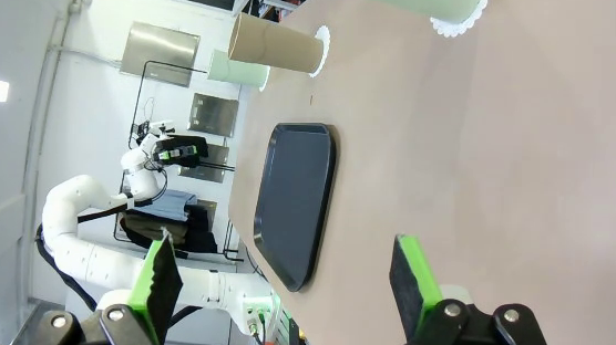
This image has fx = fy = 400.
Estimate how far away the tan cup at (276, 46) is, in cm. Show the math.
Actual span: about 7.1 cm
Endpoints: (272, 65), (282, 26)
Span in pixels = sqrt((282 - 272)^2 + (65 - 26)^2) = 40 px
Distance = focal length * actual span / span in pixels = 400 * 7.1 / 40 = 71.0 cm
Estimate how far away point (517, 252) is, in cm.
23.8
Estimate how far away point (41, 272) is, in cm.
404.9
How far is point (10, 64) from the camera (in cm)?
304.0
